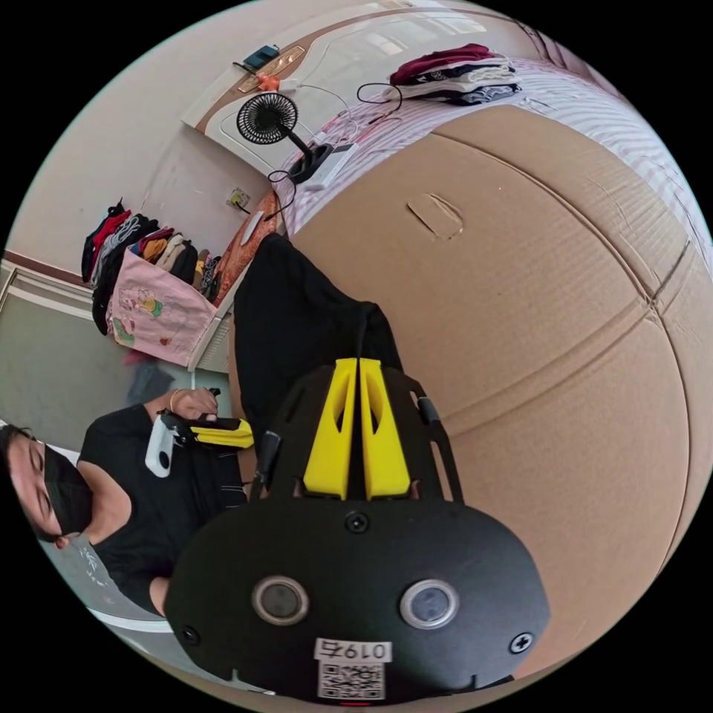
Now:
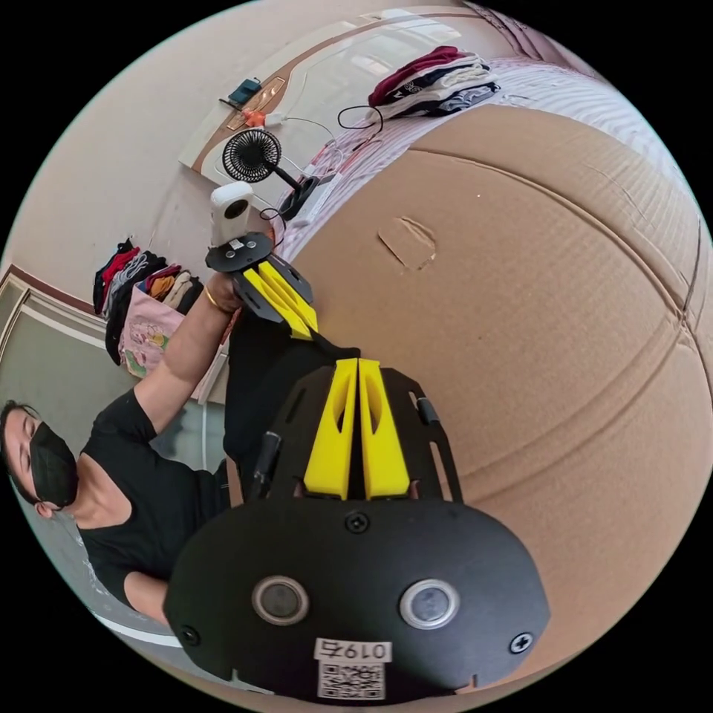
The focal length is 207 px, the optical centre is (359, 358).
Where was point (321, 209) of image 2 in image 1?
[337, 176]
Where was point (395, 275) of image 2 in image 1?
[427, 241]
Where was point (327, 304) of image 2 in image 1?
[355, 261]
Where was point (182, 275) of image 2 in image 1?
[175, 237]
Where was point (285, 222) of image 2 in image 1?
[296, 185]
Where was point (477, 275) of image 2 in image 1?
[496, 249]
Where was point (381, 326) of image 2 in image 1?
[415, 281]
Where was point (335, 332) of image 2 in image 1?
[368, 285]
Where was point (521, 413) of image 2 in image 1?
[530, 348]
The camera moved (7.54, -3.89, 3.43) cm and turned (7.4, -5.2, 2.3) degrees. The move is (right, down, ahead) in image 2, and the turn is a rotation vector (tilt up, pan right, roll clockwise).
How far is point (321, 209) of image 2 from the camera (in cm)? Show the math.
Same point in image 1: (337, 176)
Lens distortion: too large to triangulate
Estimated depth: about 52.7 cm
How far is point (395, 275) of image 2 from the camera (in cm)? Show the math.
Same point in image 1: (427, 241)
Lens distortion: too large to triangulate
Estimated depth: about 25.5 cm
